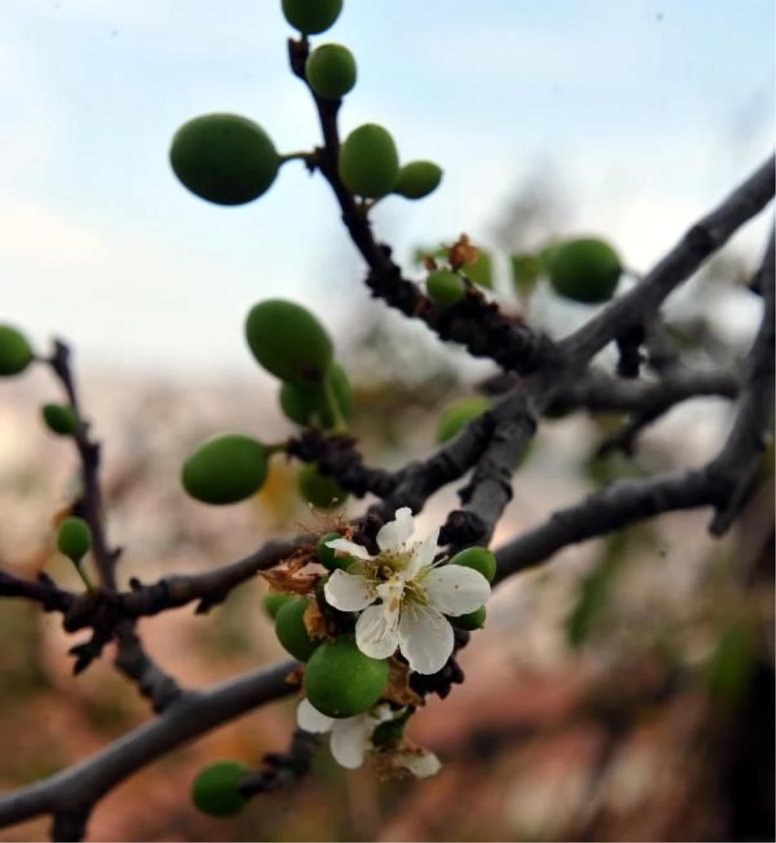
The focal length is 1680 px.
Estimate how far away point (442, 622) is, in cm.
22.9
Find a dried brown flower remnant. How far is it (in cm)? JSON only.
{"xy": [291, 581], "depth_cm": 23.5}
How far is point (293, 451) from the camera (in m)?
0.325
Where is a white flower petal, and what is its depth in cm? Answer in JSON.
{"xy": [424, 638], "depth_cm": 22.9}
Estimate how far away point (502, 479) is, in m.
0.275
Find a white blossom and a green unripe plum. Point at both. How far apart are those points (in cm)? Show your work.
White blossom: pixel (405, 595), depth: about 22.9 cm
Green unripe plum: pixel (224, 158), depth: about 28.6 cm
Difference in the image plane: about 7.5 cm
Depth difference = 28.6 - 22.9 = 5.7 cm
Straight-line distance = sqrt(difference in the image plane^2 + depth difference^2) = sqrt(7.5^2 + 5.7^2) = 9.4 cm
